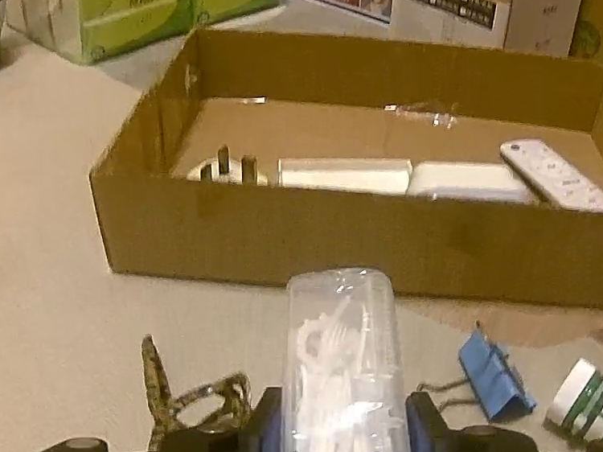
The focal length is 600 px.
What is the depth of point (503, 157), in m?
0.427
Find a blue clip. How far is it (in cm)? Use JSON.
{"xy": [502, 395], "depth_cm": 25.4}
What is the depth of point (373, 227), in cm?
28.4
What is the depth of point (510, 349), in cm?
29.4
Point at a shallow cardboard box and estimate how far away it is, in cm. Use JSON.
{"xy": [166, 224], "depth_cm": 28.7}
